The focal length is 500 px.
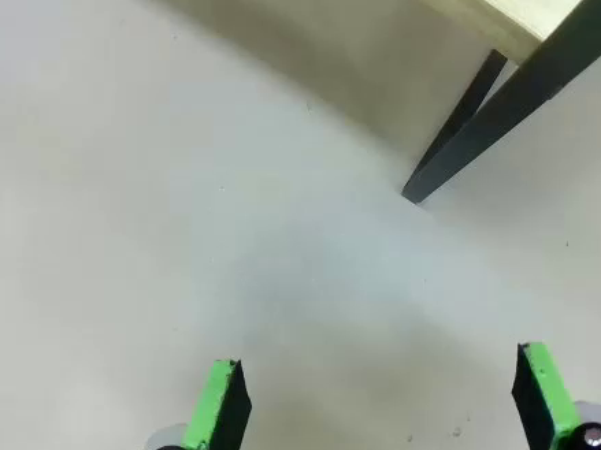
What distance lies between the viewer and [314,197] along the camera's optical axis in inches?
10.97

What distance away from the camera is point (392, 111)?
0.286 metres

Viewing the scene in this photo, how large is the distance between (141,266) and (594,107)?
307 mm

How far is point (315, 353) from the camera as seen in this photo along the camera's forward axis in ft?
0.863

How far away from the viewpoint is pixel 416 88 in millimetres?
289

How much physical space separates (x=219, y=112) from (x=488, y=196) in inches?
6.55

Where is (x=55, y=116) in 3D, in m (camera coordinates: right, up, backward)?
(-0.159, 0.069, -0.290)

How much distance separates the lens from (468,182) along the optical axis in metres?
0.279

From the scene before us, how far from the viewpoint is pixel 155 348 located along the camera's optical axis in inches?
10.40

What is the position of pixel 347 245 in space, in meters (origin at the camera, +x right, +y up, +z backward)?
(0.026, -0.011, -0.273)

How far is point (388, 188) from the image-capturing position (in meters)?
0.279

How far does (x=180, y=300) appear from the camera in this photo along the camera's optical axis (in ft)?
0.882

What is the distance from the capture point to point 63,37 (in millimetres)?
301

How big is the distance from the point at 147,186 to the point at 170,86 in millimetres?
64

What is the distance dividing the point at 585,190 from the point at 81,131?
32.0cm

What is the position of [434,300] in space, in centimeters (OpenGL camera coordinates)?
(7.4, -4.2, -26.8)

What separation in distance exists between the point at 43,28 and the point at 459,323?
1.112 ft

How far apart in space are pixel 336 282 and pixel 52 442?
0.197 m
